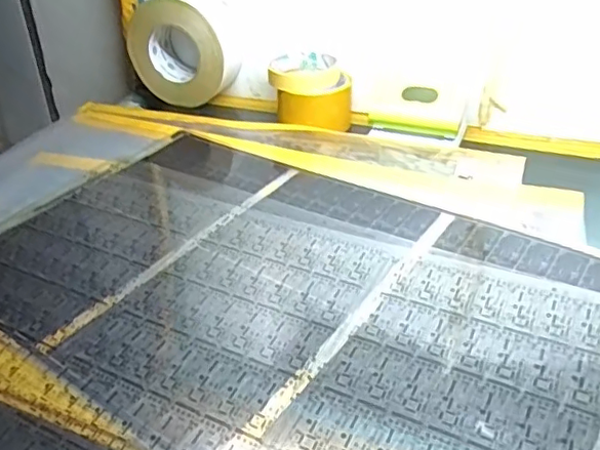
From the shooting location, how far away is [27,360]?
0.41 meters

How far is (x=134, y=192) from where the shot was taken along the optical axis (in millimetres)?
602

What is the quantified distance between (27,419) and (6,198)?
30.5 cm

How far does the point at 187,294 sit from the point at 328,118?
0.34 metres

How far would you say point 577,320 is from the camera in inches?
17.29

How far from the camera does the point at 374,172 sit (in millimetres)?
625

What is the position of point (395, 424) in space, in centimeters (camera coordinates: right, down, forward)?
(5.6, 11.8, 36.3)

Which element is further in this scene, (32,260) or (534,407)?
(32,260)

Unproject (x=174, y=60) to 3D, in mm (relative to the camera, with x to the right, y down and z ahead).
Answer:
(-172, -226, 813)

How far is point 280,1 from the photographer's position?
0.78m

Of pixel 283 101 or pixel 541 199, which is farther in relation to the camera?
pixel 283 101

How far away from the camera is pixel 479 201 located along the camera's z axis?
1.879ft

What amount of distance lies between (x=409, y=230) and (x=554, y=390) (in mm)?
189

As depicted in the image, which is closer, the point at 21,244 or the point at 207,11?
the point at 21,244

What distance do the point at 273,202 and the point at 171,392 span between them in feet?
0.81

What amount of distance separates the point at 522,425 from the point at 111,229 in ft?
1.21

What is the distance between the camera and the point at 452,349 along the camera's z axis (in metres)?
0.42

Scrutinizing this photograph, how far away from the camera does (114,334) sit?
42.8 cm

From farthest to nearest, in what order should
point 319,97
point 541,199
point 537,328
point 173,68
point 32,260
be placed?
1. point 173,68
2. point 319,97
3. point 541,199
4. point 32,260
5. point 537,328

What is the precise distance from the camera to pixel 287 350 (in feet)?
1.37

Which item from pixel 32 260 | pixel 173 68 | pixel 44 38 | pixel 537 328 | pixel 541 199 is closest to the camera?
pixel 537 328

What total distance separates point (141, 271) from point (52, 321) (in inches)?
3.29

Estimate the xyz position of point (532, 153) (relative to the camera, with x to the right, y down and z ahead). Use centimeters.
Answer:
(25.8, -8.0, 69.5)
